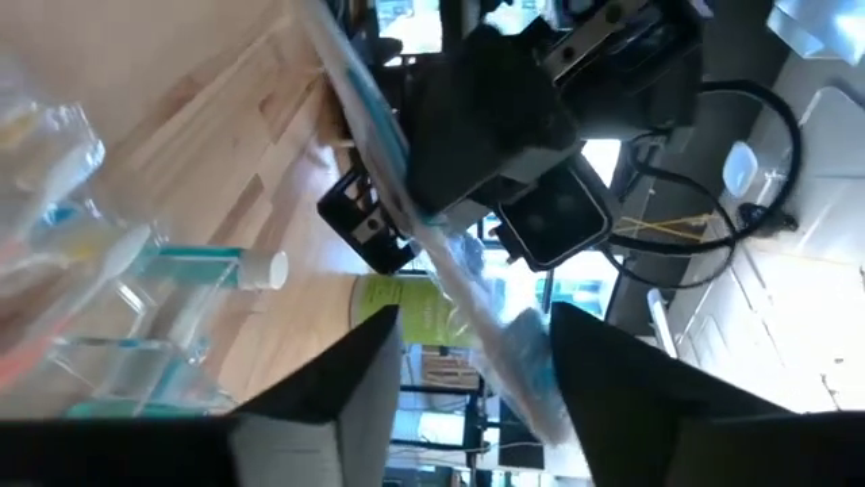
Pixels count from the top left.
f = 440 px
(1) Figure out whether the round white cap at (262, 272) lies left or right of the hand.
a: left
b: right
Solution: a
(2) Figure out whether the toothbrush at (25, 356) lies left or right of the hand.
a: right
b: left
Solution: b
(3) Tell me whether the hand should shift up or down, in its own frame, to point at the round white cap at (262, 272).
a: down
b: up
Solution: a
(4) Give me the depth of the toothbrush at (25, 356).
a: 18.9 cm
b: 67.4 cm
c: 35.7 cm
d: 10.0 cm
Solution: a
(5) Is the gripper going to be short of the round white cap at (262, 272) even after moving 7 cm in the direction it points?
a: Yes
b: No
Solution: a
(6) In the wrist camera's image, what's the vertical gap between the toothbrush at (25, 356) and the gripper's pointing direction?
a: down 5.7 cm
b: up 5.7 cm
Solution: a
